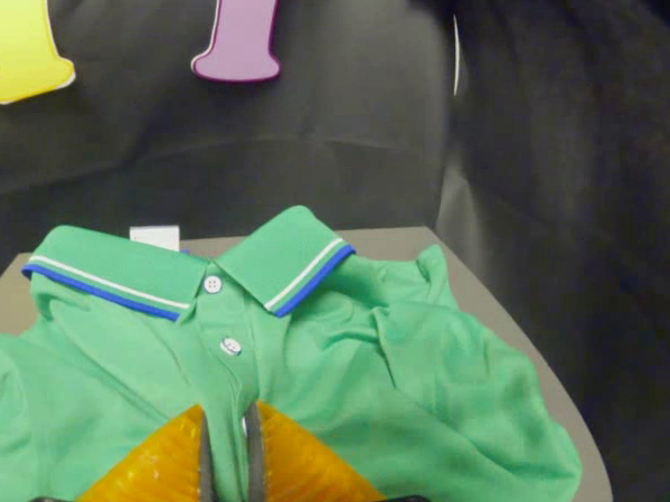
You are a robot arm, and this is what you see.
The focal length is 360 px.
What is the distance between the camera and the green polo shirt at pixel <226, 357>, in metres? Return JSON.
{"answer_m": 0.156}
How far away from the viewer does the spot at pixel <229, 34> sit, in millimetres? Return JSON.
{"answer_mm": 447}
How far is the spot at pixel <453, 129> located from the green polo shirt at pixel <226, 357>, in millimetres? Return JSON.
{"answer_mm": 601}
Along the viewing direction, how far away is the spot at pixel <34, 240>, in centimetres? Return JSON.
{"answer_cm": 48.1}
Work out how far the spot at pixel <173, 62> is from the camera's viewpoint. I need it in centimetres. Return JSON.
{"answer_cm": 43.9}
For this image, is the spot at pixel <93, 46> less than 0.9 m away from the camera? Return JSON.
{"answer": true}
